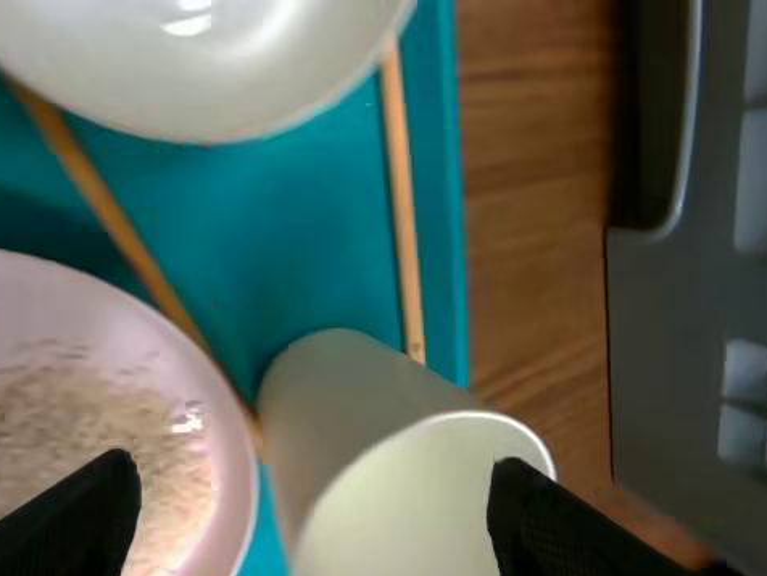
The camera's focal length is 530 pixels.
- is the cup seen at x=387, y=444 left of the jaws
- No.
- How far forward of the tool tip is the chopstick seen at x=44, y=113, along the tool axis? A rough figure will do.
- 0.09 m.
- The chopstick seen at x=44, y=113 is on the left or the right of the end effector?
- Left.
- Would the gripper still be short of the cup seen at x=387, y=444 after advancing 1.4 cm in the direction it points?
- Yes.
